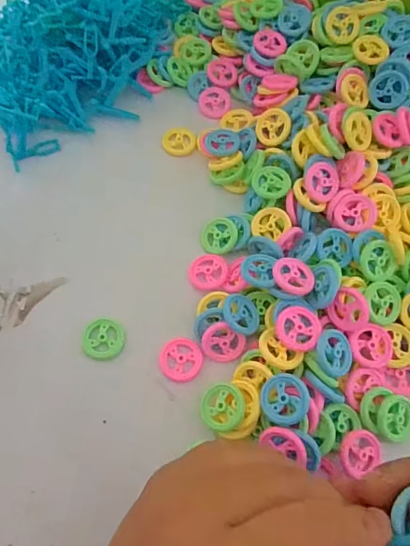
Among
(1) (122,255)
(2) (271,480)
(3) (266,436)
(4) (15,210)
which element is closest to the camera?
(2) (271,480)

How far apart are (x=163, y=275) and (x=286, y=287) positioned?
0.174m

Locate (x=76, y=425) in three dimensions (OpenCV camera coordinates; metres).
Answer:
(-0.095, 0.112, 0.316)

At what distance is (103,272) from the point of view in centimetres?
39.7

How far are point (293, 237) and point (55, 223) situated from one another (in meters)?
0.200

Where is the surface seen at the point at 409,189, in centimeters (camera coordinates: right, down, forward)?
(16.1, -6.6, 33.6)

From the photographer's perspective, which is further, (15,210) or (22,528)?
(15,210)

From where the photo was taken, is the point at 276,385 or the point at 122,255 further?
the point at 122,255

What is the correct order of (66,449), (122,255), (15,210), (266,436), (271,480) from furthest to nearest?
1. (122,255)
2. (15,210)
3. (66,449)
4. (266,436)
5. (271,480)

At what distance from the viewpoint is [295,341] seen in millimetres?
280

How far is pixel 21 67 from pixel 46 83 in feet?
0.092

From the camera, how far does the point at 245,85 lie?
0.389 metres

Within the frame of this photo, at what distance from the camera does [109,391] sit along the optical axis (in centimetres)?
33.3

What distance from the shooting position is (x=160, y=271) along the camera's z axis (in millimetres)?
431

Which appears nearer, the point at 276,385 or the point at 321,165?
the point at 276,385

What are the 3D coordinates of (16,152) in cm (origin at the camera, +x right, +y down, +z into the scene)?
(-16.0, -10.3, 35.6)

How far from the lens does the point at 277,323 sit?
285mm

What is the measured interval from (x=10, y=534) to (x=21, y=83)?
1.114 ft

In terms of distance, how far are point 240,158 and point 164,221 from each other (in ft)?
0.382

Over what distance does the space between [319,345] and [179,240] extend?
208 millimetres

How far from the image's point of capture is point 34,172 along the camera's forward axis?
0.359 metres

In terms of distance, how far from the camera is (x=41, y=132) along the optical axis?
36.1 centimetres

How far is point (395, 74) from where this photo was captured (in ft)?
1.122
